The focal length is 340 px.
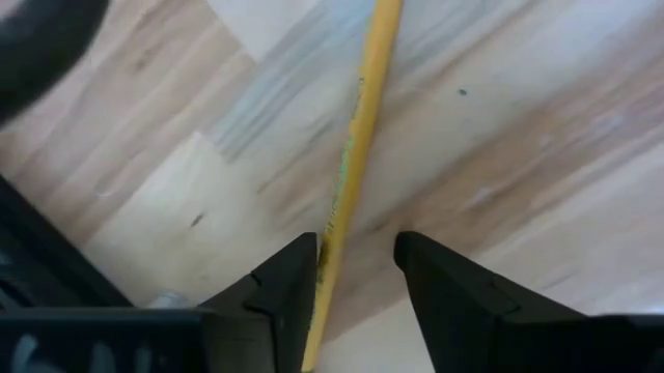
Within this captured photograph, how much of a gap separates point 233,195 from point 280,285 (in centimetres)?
4.1

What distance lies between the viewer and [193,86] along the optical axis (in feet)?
0.298

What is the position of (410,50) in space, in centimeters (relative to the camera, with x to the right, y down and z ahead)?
(1.8, -3.4, 8.1)

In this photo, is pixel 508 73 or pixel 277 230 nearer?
pixel 508 73

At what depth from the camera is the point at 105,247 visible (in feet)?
0.372

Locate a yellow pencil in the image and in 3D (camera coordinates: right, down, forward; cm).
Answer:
(362, 104), at (0.7, -2.2, 8.6)

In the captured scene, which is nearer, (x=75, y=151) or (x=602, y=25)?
(x=602, y=25)

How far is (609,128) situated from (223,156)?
0.331ft

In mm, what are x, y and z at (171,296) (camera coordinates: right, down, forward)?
(-57, 37, 117)

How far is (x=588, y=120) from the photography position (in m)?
0.082

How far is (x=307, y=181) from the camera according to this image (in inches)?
3.79

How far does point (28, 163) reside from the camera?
0.105m

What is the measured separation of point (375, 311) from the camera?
10.9 centimetres

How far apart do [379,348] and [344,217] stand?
51 mm

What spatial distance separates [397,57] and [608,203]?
0.068m

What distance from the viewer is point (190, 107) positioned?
9.3cm

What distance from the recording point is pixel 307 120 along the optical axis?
9.0 centimetres
